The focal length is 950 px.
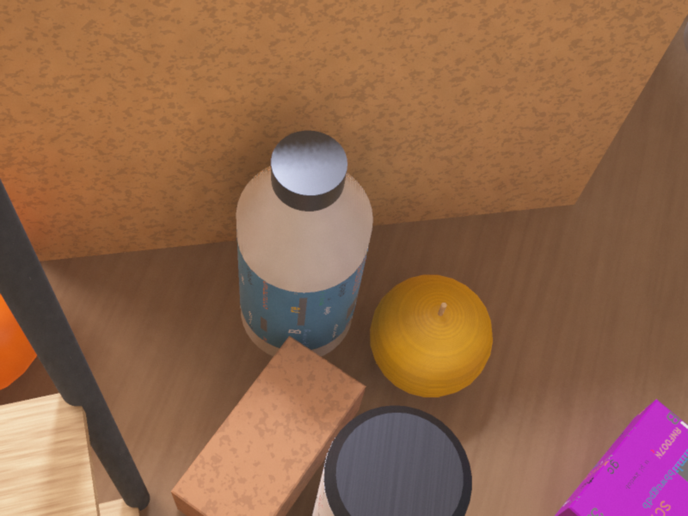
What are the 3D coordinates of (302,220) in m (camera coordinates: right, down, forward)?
(-0.017, -0.015, 0.386)

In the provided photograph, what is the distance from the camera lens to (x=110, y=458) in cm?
36.6

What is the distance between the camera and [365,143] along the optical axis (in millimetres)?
452

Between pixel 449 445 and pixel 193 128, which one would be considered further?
pixel 193 128

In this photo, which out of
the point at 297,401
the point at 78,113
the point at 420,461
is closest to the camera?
the point at 420,461

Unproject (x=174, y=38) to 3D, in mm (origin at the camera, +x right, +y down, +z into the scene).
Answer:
(-65, -84, 364)

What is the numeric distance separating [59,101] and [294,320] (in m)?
0.142

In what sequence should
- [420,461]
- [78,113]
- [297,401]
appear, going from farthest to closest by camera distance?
1. [297,401]
2. [78,113]
3. [420,461]

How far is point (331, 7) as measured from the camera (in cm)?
36.2

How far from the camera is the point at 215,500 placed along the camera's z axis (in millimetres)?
419

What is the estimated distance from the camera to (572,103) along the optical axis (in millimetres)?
450

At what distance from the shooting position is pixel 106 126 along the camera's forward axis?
40.8 cm

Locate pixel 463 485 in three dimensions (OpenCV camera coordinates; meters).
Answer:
(0.042, 0.080, 0.335)

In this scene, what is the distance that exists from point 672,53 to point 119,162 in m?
0.363

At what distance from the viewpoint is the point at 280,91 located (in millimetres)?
405

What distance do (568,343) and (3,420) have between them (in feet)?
1.007

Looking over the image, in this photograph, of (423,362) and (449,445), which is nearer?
(449,445)

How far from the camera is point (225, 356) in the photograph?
19.30 inches

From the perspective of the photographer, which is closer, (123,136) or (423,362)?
(123,136)

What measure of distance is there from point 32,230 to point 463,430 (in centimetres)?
23.8

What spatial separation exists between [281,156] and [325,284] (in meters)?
0.064

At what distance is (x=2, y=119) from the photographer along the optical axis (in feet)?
1.284

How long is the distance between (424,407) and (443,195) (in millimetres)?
113
